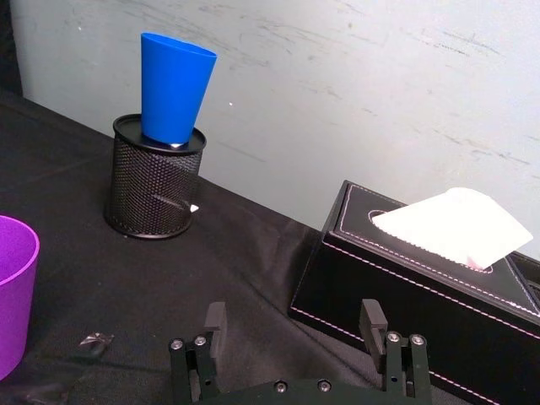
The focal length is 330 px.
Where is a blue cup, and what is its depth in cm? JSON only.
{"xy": [177, 67], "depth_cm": 26.0}
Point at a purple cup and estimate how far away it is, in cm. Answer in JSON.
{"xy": [19, 242], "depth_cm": 18.4}
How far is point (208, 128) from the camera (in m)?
0.738
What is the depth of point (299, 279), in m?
0.322
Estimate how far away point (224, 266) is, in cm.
32.4
